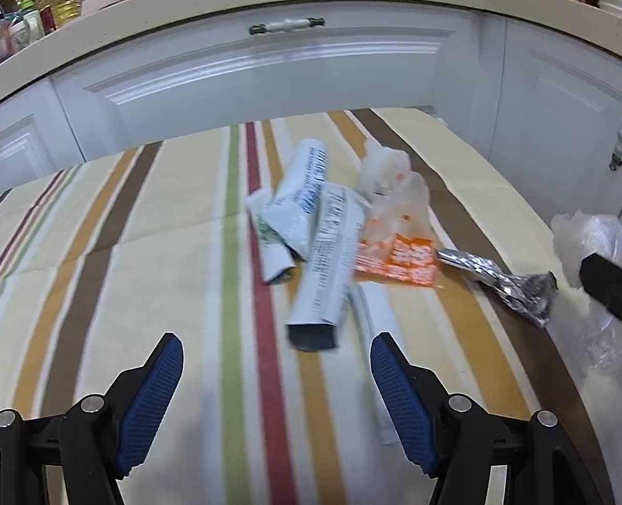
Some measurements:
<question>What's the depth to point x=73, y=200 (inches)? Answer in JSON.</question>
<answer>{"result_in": 12.2}</answer>
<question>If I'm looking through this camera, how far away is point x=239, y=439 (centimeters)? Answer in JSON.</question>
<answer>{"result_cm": 13.2}</answer>
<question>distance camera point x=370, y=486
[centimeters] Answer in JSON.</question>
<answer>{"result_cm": 11.3}</answer>
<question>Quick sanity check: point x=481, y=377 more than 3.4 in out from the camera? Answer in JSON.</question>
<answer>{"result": true}</answer>
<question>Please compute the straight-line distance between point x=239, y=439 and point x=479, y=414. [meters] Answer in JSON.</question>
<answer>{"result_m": 0.109}</answer>
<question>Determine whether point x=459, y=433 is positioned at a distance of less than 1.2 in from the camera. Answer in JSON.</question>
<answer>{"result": false}</answer>
